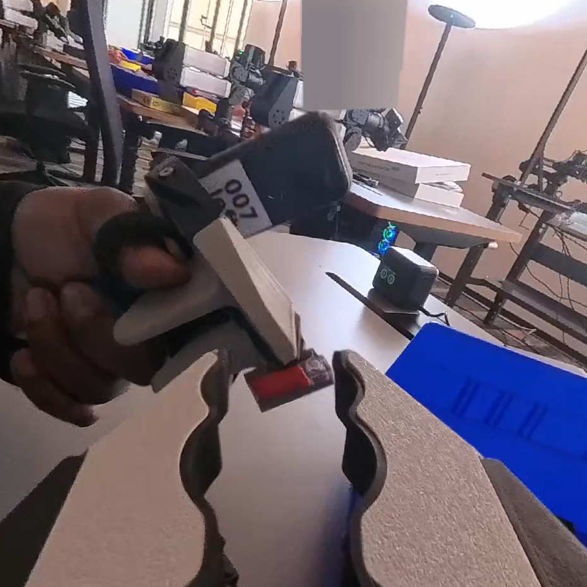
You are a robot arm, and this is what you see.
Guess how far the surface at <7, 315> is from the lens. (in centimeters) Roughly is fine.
24 cm.
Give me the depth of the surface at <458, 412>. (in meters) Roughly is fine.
0.33 m.
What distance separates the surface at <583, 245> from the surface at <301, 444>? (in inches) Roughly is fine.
145 in.
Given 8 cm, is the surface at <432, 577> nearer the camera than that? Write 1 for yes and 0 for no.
1
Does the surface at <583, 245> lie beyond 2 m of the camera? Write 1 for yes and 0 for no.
1
